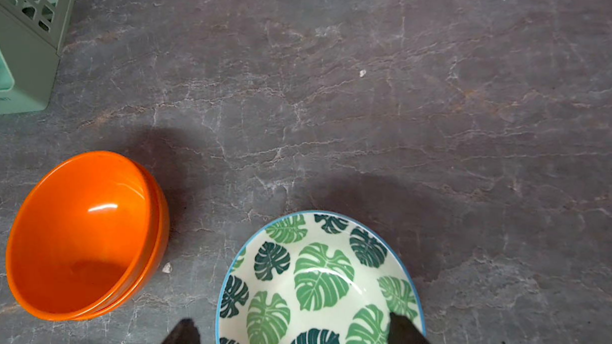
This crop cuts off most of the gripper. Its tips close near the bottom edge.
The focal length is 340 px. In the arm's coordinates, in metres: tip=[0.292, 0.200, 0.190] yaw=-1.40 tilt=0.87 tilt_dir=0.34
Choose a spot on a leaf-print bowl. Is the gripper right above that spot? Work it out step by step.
Leaf-print bowl: pixel (313, 320)
Spot straight below the gripper: (332, 313)
Offset right in the picture: about -0.014 m
Offset up in the picture: about -0.005 m
Picture right, in the arm's axes = (cos(yaw), sin(yaw)) = (cos(-1.40), sin(-1.40)) = (0.170, -0.985)
Picture up, in the arm's axes = (-sin(yaw), cos(yaw)) = (0.985, 0.170)
Move = offset right * picture right + offset up * picture up = -0.014 * (0.170, -0.985) + (-0.005) * (0.985, 0.170) = (-0.007, 0.013) m
Goal = tip + move = (0.292, 0.200) + (-0.007, 0.013) = (0.285, 0.213) m
Distance to move = sqrt((-0.007)^2 + 0.013^2) = 0.015 m
Lined up (within 0.02 m)? 0.015 < 0.02, so yes
